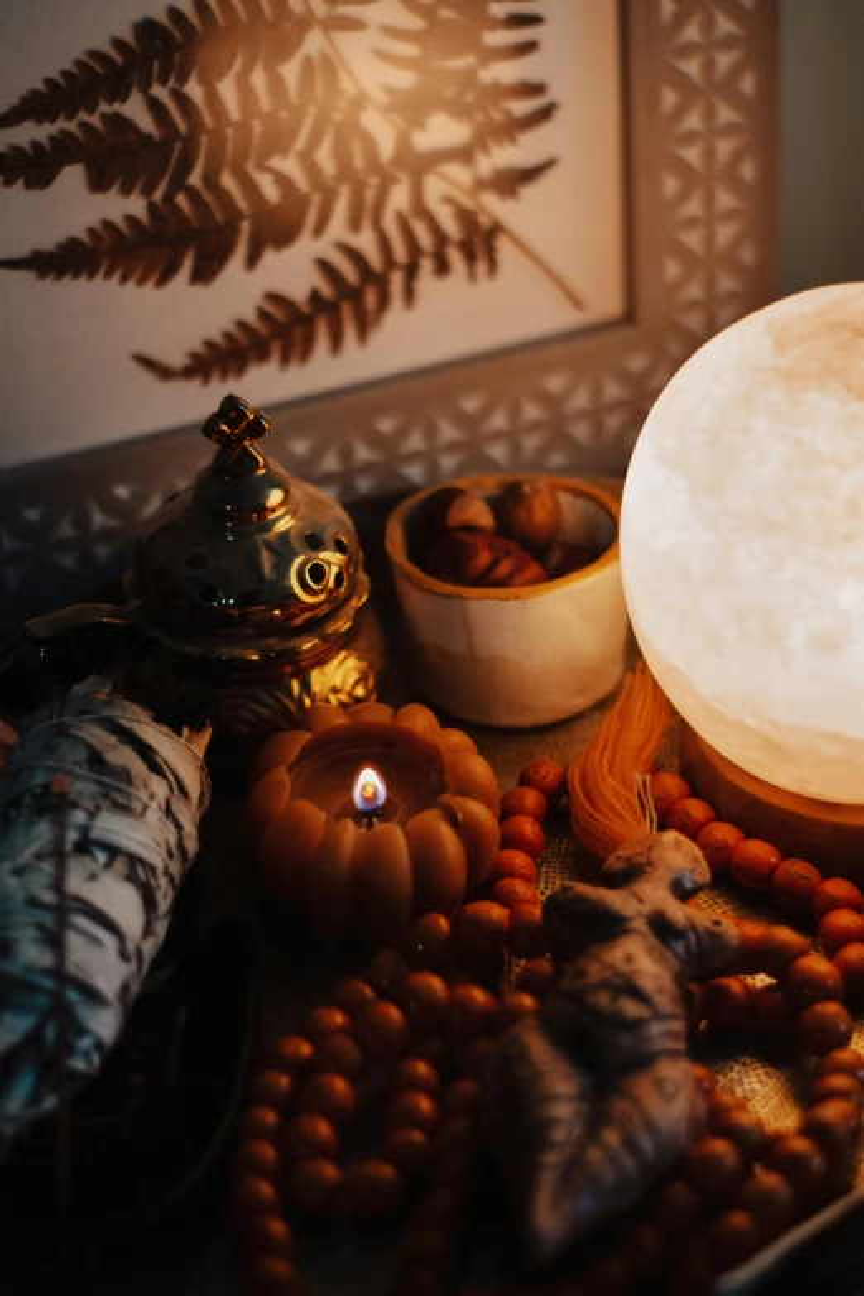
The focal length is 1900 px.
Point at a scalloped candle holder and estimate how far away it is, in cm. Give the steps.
Location: (383, 848)
Edge pixels: (254, 835), (499, 801)
Size in pixels = √((499 - 254)² + (835 - 801)²) = 247 px
Physical size ≈ 6.7 cm
Distance = focal length × physical size / size in pixels = 1900 × 6.7 / 247 = 51.5 cm
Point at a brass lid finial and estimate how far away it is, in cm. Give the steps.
Location: (237, 436)
Edge pixels: (232, 394), (239, 475)
Size in pixels = √((239 - 232)² + (475 - 394)²) = 81 px
Physical size ≈ 2.3 cm
Distance = focal length × physical size / size in pixels = 1900 × 2.3 / 81 = 54.0 cm
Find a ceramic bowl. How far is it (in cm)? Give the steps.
Location: (515, 626)
Edge pixels: (412, 652), (618, 583)
Size in pixels = √((618 - 412)² + (652 - 583)²) = 217 px
Physical size ≈ 6.6 cm
Distance = focal length × physical size / size in pixels = 1900 × 6.6 / 217 = 57.8 cm
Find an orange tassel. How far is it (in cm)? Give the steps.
Location: (618, 767)
Edge pixels: (591, 851), (649, 671)
Size in pixels = √((649 - 591)² + (851 - 671)²) = 189 px
Physical size ≈ 5.5 cm
Distance = focal length × physical size / size in pixels = 1900 × 5.5 / 189 = 55.3 cm
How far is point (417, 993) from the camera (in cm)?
48.9
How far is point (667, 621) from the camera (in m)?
0.502
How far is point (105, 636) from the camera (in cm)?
57.3
